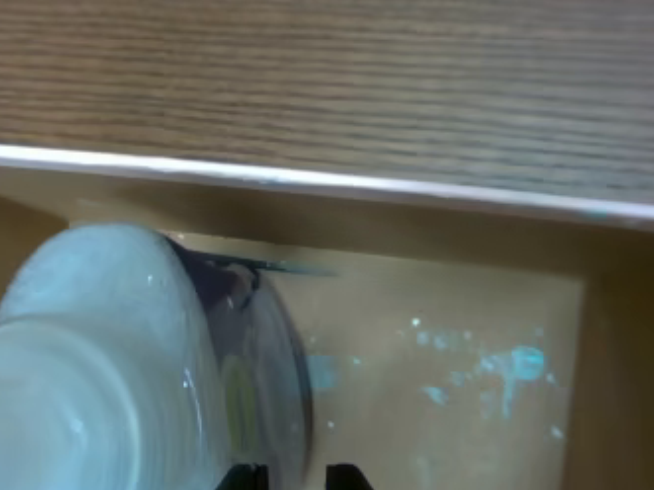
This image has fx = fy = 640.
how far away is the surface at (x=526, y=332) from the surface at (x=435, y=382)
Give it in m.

~0.033 m.

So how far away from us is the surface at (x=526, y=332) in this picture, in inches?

~8.2 in.

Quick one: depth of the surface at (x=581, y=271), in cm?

~20.0 cm.

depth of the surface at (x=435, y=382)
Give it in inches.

~8.2 in.

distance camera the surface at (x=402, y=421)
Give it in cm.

~20.9 cm.

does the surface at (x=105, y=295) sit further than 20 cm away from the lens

No.

